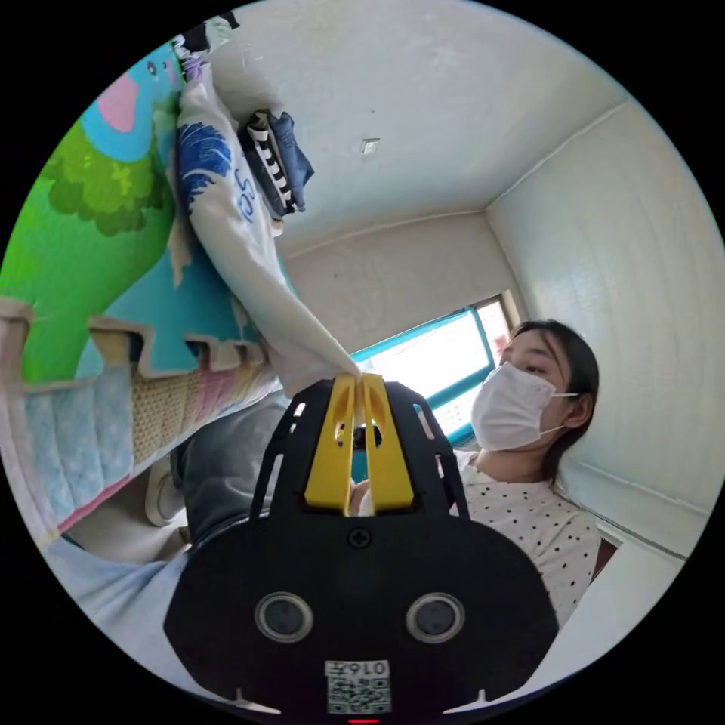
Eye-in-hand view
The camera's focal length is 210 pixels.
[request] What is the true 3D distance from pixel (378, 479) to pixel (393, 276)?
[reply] 8.1 feet
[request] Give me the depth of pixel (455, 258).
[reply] 7.4 feet
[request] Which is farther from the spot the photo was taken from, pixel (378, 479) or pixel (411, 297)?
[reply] pixel (411, 297)
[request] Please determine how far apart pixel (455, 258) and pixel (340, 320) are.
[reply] 5.2 feet
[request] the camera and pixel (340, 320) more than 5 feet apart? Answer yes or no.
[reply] yes
